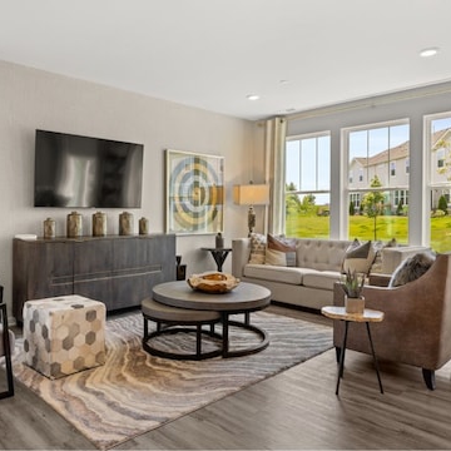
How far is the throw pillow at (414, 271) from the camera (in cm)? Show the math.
Opposite edges: (388, 286), (433, 253)
Real size ≈ 39.1 cm
Size in the image = √((433 − 388)² + (286 − 253)²) = 56 px
Focal length ≈ 430 px
Distance from the camera = focal length × real size ÷ size in the image = 430 × 39.1 ÷ 56 = 300.2 cm
